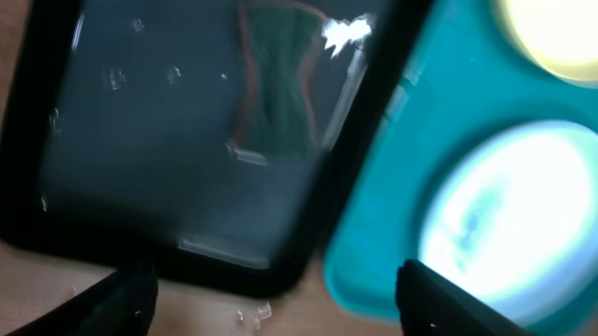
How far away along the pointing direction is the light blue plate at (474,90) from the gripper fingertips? 0.175 meters
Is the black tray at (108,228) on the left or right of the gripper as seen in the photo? left
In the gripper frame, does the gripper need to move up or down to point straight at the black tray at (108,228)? down
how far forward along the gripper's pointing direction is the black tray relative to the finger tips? 0.109 meters
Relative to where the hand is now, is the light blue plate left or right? right
